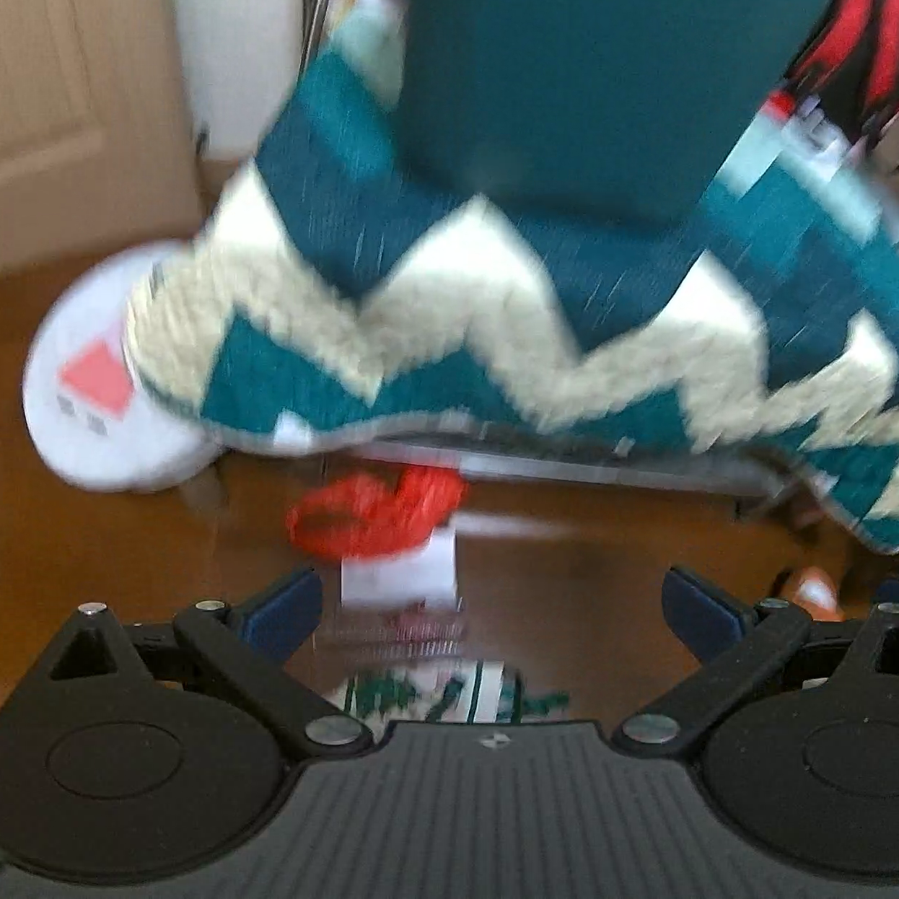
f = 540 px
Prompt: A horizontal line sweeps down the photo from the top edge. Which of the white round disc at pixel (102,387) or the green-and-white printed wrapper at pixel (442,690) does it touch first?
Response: the white round disc

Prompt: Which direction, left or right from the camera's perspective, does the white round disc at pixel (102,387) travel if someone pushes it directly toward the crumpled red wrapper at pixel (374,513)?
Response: right

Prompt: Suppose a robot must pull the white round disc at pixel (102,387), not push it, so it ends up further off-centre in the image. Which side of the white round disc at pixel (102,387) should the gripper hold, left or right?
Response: left

